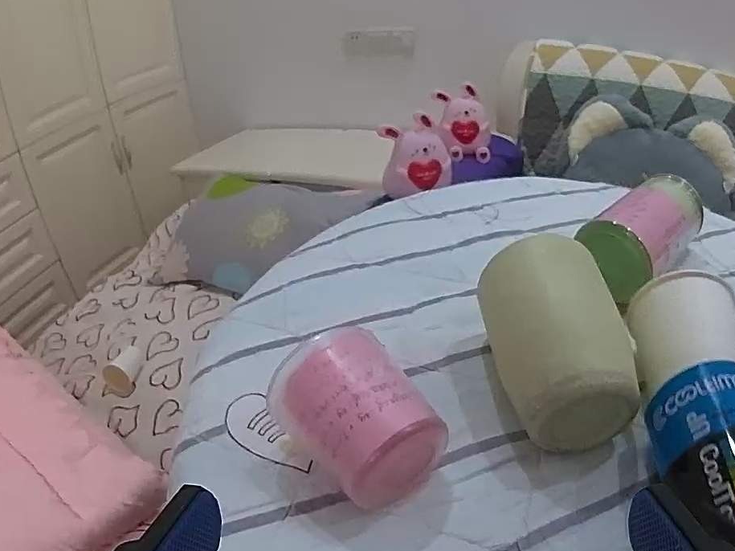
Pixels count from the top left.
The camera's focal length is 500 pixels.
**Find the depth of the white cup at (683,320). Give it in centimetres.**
The camera is 23.5 centimetres from the white cup at (683,320).

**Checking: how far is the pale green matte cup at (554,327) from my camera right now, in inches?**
9.2 inches.

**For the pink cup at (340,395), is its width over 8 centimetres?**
Nope.

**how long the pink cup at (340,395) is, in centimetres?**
I'd guess 8.6 centimetres.

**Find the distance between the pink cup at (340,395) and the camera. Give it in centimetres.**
It's about 21.3 centimetres away.

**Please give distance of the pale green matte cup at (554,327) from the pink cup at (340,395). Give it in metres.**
Straight line: 0.105 metres.

